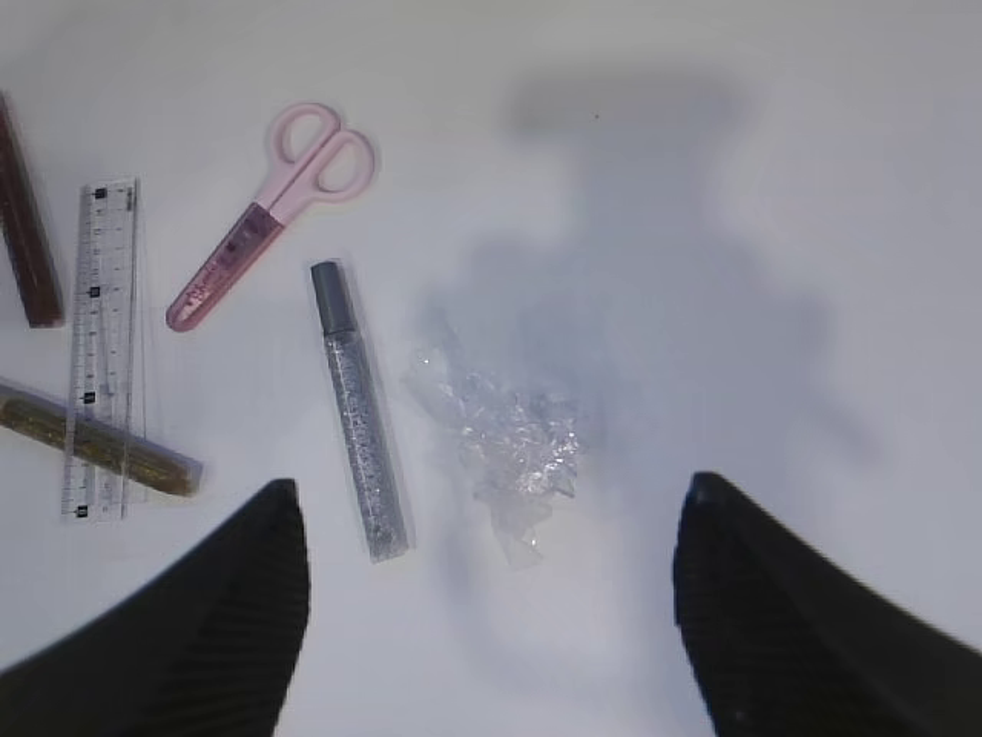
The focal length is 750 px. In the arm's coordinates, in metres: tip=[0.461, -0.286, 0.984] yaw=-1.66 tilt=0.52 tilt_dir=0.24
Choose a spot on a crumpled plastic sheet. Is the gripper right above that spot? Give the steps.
Crumpled plastic sheet: at (507, 438)
Spot straight below the gripper: (562, 428)
Offset right in the image ≈ -0.024 m
Offset up in the image ≈ -0.004 m
Image right, in the arm's axes = (cos(yaw), sin(yaw)) = (cos(-1.66), sin(-1.66)) = (-0.089, -0.996)
Image up, in the arm's axes = (-sin(yaw), cos(yaw)) = (0.996, -0.089)
Move = offset right × image right + offset up × image up = -0.024 × (-0.089, -0.996) + (-0.004) × (0.996, -0.089) = (-0.002, 0.024) m
Target = tip + move = (0.461, -0.286) + (-0.002, 0.024) = (0.459, -0.262) m
Distance to move = √((-0.002)² + 0.024²) = 0.024 m
Lined up (within 0.02 m)? 0.024 ≥ 0.02, so no
